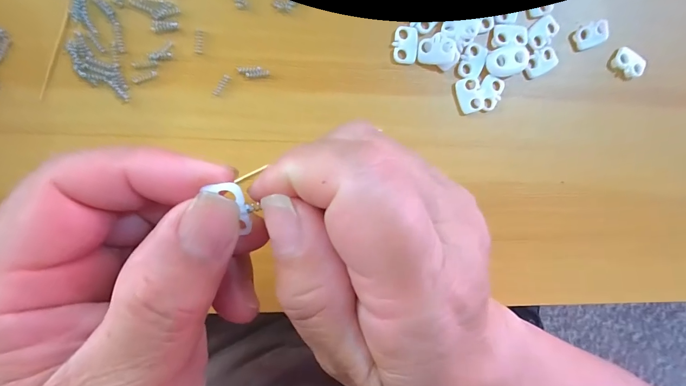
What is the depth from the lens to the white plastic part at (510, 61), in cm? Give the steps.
Edge pixels: (485, 61), (529, 61)
Real size parallel to the image plane ≈ 2.3 cm
Apparent size = 529 - 485 = 44 px
Focal length ≈ 340 px
Distance from the camera = focal length * real size / apparent size = 340 * 2.3 / 44 = 17.8 cm
